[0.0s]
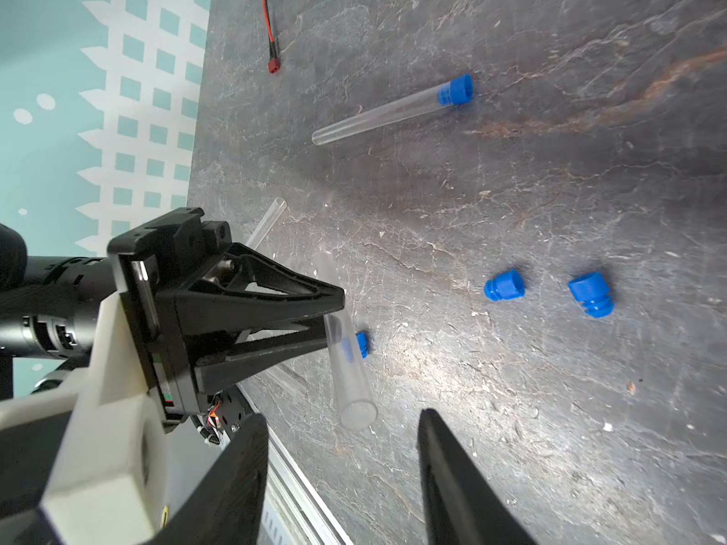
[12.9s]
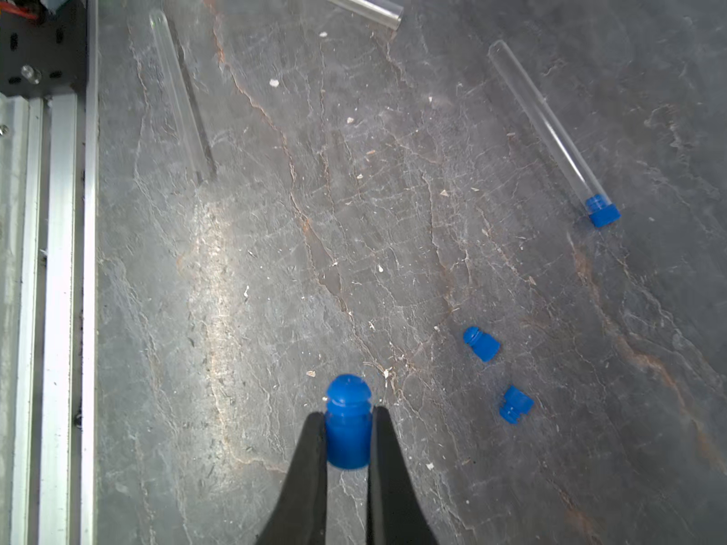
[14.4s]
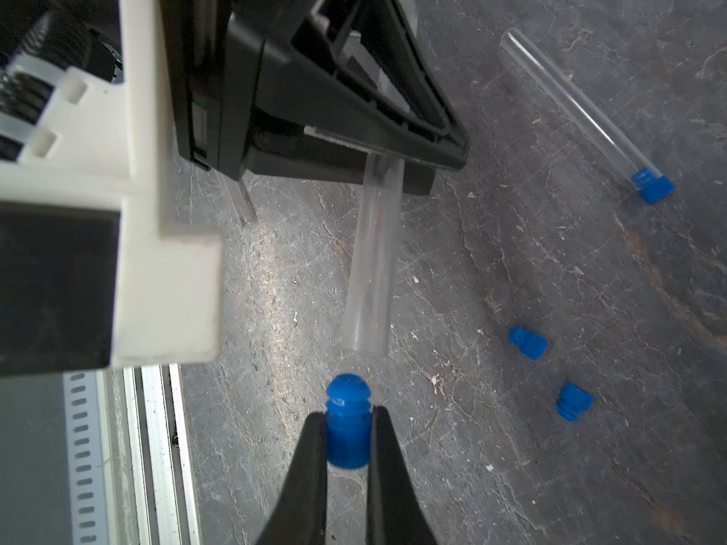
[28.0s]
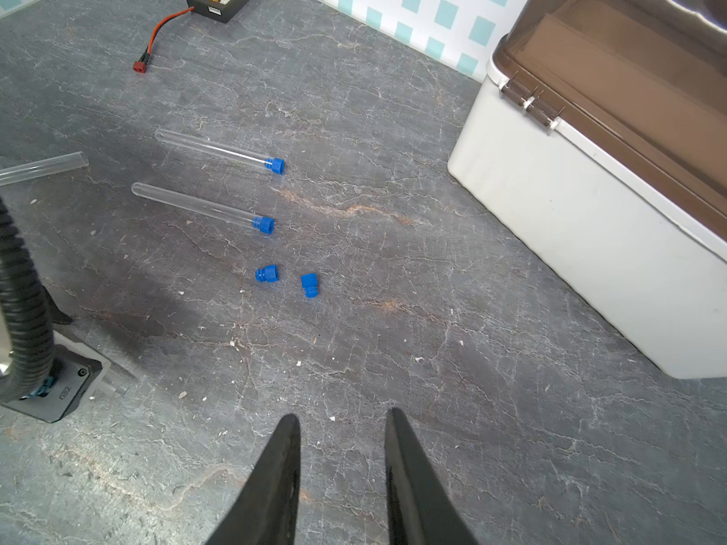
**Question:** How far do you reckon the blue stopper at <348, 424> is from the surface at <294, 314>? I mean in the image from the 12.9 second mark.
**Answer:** 14.8 cm.

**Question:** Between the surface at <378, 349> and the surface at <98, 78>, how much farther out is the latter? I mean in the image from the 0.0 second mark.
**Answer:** 18.5 cm.

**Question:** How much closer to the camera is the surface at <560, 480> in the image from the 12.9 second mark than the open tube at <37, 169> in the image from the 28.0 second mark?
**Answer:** 7.8 cm.

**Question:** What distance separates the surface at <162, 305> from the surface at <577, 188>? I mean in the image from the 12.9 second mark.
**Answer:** 33.3 cm.

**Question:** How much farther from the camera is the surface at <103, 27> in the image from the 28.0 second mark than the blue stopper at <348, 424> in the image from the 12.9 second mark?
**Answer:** 32.9 cm.

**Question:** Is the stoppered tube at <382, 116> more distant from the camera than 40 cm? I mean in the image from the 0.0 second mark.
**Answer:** No.

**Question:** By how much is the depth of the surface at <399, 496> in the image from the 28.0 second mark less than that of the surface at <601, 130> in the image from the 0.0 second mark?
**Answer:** 10.0 cm.

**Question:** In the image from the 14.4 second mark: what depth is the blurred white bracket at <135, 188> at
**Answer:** 5.5 cm.

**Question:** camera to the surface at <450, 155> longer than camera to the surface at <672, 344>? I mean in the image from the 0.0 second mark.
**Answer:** Yes.

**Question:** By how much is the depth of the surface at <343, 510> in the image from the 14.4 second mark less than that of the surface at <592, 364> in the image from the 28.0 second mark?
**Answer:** 9.2 cm.

